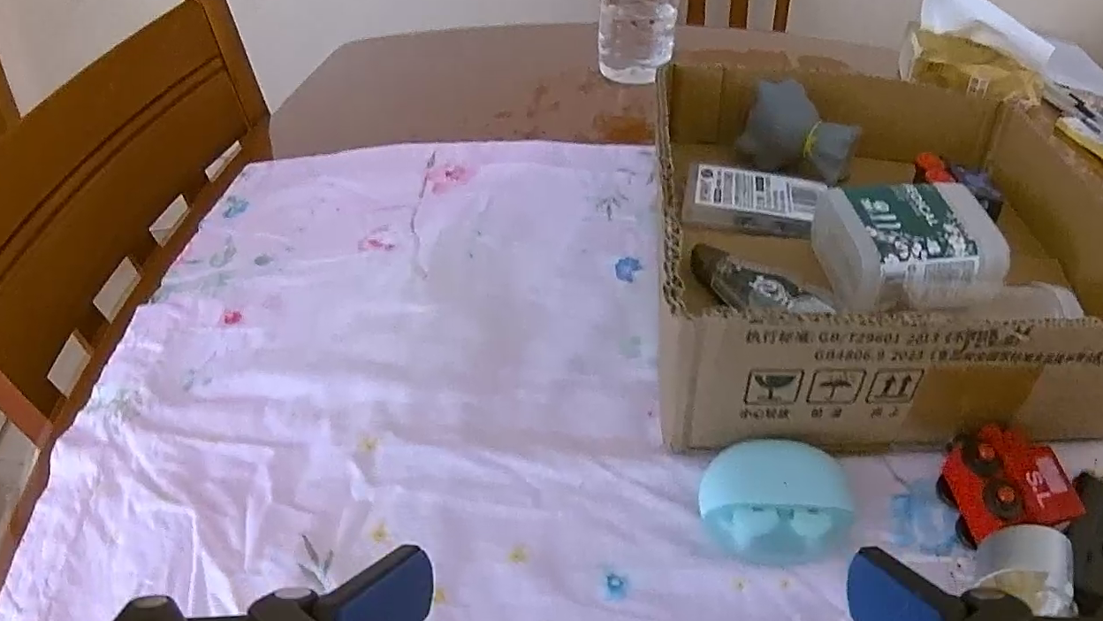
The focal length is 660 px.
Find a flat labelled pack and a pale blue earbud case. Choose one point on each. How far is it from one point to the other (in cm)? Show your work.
Flat labelled pack: at (749, 198), depth ≈ 34.8 cm
Pale blue earbud case: at (777, 502), depth ≈ 23.2 cm
Offset in the image plane ≈ 14.7 cm
Depth offset = 34.8 - 23.2 = 11.6 cm
Straight-line distance = √(offset in the image plane² + depth offset²) = √(14.7² + 11.6²) = 18.7 cm
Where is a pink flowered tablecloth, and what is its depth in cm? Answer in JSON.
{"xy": [382, 350], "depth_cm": 29.5}
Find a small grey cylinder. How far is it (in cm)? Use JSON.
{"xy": [1023, 564], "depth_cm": 19.6}
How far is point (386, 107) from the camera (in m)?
0.483
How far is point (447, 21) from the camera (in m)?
1.161
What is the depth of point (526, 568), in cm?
23.3
